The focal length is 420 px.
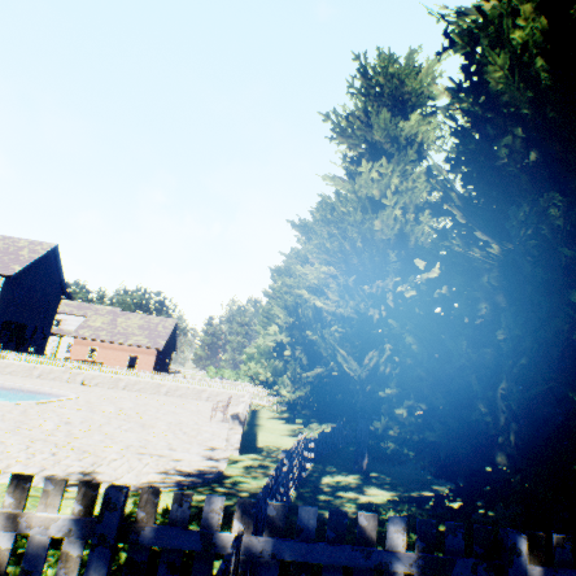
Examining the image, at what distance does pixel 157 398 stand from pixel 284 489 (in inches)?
743

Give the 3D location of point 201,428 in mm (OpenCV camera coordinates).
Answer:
(-2995, 4936, 15400)

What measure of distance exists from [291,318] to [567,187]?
337 inches

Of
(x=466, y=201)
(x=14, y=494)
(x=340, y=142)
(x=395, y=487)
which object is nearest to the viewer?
(x=14, y=494)

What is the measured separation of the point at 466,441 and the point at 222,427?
514 inches

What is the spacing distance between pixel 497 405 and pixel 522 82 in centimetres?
390

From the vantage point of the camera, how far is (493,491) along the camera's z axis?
4995 millimetres

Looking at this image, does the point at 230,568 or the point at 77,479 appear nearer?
the point at 230,568

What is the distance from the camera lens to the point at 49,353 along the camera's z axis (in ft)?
209

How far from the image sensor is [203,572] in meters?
2.79

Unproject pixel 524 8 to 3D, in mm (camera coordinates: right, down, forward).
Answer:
(3477, -4100, 5583)

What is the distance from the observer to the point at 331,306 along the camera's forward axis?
1223cm

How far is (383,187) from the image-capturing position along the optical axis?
1140cm

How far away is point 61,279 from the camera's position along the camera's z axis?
44.3 meters

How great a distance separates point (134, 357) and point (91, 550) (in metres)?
65.7

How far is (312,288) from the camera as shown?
18077mm

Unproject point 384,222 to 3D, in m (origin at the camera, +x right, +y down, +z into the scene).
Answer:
(2.72, -1.85, 11.30)

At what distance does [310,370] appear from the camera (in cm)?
1130

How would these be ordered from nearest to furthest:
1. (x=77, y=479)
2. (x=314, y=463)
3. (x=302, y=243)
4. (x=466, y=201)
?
(x=466, y=201)
(x=77, y=479)
(x=314, y=463)
(x=302, y=243)

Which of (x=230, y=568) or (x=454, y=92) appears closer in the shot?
(x=230, y=568)

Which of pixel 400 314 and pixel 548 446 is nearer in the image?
pixel 548 446

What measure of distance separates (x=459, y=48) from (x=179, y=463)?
990cm

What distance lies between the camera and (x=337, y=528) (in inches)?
113
